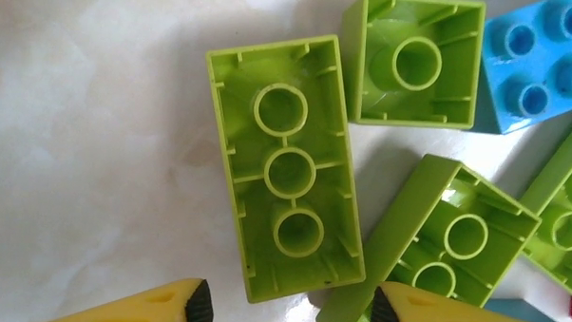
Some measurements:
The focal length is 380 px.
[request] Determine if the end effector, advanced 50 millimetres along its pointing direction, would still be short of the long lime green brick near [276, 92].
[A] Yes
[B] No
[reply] [B] No
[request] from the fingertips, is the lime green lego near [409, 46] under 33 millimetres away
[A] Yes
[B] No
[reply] [B] No
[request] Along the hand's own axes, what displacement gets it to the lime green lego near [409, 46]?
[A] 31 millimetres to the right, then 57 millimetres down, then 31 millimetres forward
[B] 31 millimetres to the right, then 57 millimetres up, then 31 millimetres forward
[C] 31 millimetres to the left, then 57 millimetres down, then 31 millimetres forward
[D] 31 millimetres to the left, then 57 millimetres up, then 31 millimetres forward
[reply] [B] 31 millimetres to the right, then 57 millimetres up, then 31 millimetres forward
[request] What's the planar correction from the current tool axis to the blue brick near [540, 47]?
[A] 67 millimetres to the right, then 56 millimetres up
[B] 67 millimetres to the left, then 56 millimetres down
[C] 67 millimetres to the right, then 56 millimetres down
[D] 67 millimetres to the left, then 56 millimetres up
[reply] [A] 67 millimetres to the right, then 56 millimetres up
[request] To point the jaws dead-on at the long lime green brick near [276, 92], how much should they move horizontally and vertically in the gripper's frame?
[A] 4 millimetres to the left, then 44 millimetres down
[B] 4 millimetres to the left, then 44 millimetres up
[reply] [B] 4 millimetres to the left, then 44 millimetres up
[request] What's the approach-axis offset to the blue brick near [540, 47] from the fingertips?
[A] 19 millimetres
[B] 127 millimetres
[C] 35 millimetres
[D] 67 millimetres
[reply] [C] 35 millimetres
